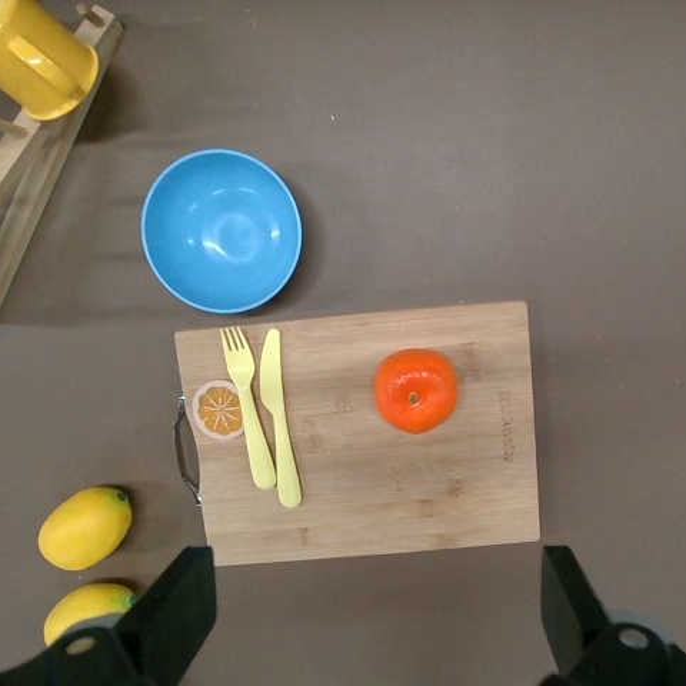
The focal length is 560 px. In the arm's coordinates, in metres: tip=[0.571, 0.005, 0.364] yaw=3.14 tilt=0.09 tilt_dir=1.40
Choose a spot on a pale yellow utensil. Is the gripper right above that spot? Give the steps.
Pale yellow utensil: pixel (240, 360)
Going straight down, the gripper lands at: (408, 352)
Offset right in the image ~ -0.156 m
Offset up in the image ~ -0.009 m
Image right, in the arm's axes = (cos(yaw), sin(yaw)) = (cos(3.14), sin(3.14)) = (-1.000, 0.002)
Image up, in the arm's axes = (-sin(yaw), cos(yaw)) = (-0.002, -1.000)
Move = offset right * image right + offset up * image up = -0.156 * (-1.000, 0.002) + (-0.009) * (-0.002, -1.000) = (0.156, 0.009) m
Goal = tip + move = (0.571, 0.005) + (0.156, 0.009) = (0.727, 0.014) m
Distance to move = sqrt(0.156**2 + 0.009**2) = 0.156 m
Lined up (within 0.02 m)? 0.156 >= 0.02, so no
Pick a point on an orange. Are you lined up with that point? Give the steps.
Orange: pixel (415, 379)
Going straight down, the gripper lands at: (408, 352)
Offset right in the image ~ 0.006 m
Offset up in the image ~ -0.018 m
Image right, in the arm's axes = (cos(yaw), sin(yaw)) = (cos(3.14), sin(3.14)) = (-1.000, 0.002)
Image up, in the arm's axes = (-sin(yaw), cos(yaw)) = (-0.002, -1.000)
Move = offset right * image right + offset up * image up = 0.006 * (-1.000, 0.002) + (-0.018) * (-0.002, -1.000) = (-0.006, 0.018) m
Goal = tip + move = (0.571, 0.005) + (-0.006, 0.018) = (0.565, 0.023) m
Distance to move = sqrt((-0.006)**2 + 0.018**2) = 0.019 m
Lined up (within 0.02 m)? 0.019 < 0.02, so yes
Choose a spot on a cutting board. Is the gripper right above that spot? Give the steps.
Cutting board: pixel (386, 489)
Going straight down, the gripper lands at: (408, 352)
Offset right in the image ~ -0.025 m
Offset up in the image ~ -0.139 m
Image right, in the arm's axes = (cos(yaw), sin(yaw)) = (cos(3.14), sin(3.14)) = (-1.000, 0.002)
Image up, in the arm's axes = (-sin(yaw), cos(yaw)) = (-0.002, -1.000)
Move = offset right * image right + offset up * image up = -0.025 * (-1.000, 0.002) + (-0.139) * (-0.002, -1.000) = (0.025, 0.139) m
Goal = tip + move = (0.571, 0.005) + (0.025, 0.139) = (0.596, 0.144) m
Distance to move = sqrt(0.025**2 + 0.139**2) = 0.141 m
Lined up (within 0.02 m)? 0.141 >= 0.02, so no
